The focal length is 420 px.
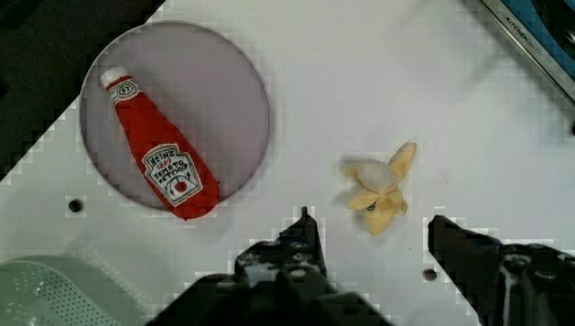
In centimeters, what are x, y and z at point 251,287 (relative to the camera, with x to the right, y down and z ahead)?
(-1.1, 3.3, 10.7)

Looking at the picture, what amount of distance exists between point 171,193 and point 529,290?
0.389m

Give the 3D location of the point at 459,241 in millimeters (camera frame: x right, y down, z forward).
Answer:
(60, 30, 154)

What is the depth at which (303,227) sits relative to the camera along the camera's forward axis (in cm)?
14.8

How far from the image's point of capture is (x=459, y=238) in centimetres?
15.5

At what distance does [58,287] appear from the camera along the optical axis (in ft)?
1.567

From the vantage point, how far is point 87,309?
0.478m

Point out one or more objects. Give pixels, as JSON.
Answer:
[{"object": "banana", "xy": [376, 189]}]

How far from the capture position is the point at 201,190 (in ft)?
1.508

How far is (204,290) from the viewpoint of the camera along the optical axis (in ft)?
0.337

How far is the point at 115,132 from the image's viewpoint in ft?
1.630

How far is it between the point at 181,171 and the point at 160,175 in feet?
0.070

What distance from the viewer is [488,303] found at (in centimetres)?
13.4
